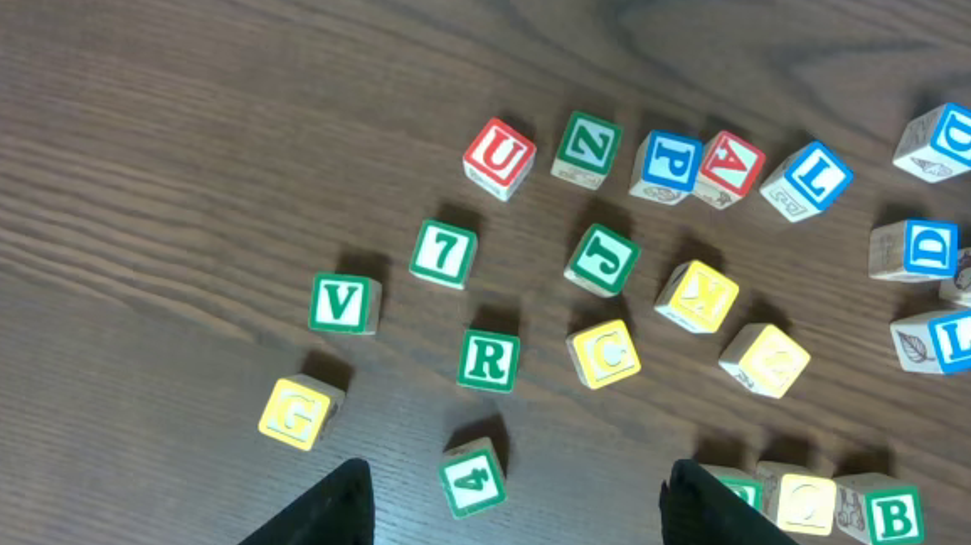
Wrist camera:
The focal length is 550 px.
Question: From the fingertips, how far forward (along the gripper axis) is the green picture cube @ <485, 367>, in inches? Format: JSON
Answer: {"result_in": 6.8}

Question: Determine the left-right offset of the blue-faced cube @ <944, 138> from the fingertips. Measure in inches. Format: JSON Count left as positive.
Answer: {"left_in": -9.6}

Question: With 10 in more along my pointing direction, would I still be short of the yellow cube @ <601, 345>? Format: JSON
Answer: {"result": false}

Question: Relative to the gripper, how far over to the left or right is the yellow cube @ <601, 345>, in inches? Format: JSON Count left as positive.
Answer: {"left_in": -1.8}

